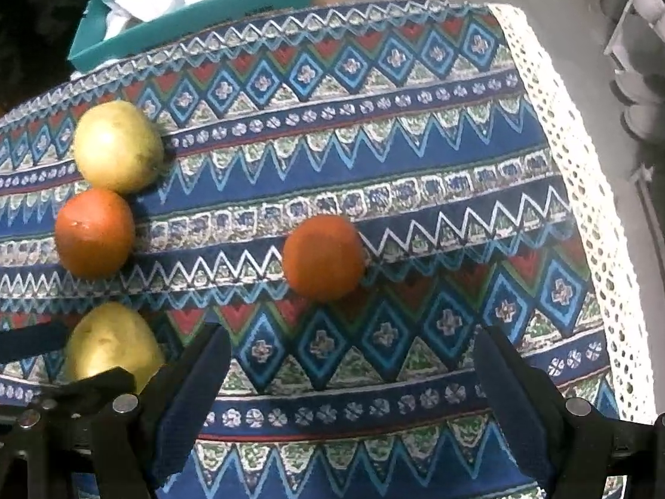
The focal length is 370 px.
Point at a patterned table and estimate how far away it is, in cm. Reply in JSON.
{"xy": [426, 135], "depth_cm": 25.0}
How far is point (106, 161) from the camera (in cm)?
21.3
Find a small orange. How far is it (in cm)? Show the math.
Location: (323, 256)
Opposite edges: (309, 218), (338, 298)
Apparent size = √((338 - 309)² + (298 - 218)²) = 85 px
True size ≈ 4.5 cm
Distance = focal length · true size / apparent size = 370 · 4.5 / 85 = 19.6 cm
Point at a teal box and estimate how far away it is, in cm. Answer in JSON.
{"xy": [199, 9], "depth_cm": 37.0}
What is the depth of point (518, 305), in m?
0.20
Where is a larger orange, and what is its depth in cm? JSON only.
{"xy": [95, 233], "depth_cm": 19.6}
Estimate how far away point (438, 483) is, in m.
0.16
